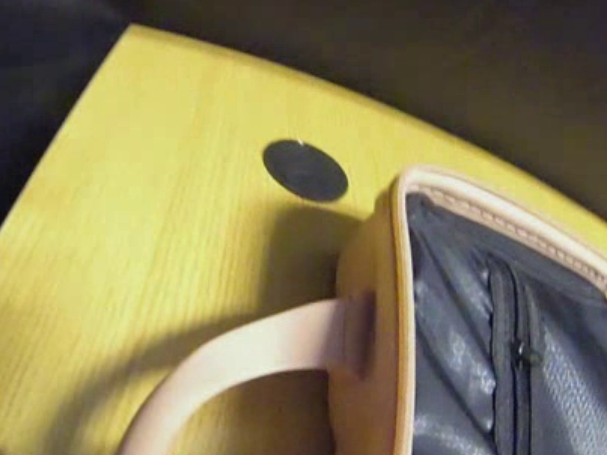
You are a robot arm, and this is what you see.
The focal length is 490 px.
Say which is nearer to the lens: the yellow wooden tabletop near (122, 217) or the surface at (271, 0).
The yellow wooden tabletop near (122, 217)

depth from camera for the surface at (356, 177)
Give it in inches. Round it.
12 inches

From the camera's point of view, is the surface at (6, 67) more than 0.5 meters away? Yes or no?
No

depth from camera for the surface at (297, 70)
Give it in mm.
341 millimeters

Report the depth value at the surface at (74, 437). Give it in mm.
143 millimeters

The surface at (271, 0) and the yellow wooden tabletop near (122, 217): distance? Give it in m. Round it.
0.19 meters

